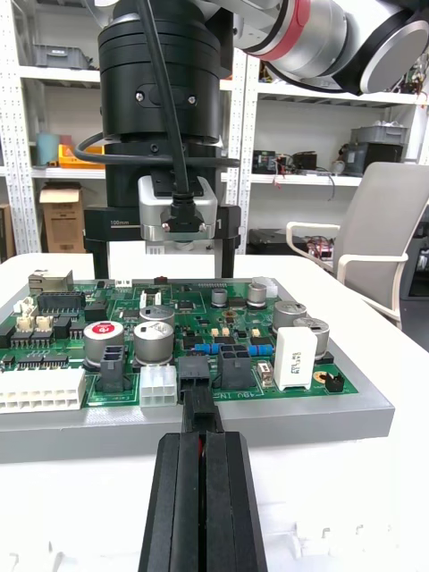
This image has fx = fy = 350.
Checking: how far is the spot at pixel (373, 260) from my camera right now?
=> 109.3cm
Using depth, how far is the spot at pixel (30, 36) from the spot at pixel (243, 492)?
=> 290.2cm
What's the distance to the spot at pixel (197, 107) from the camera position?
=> 23.7cm
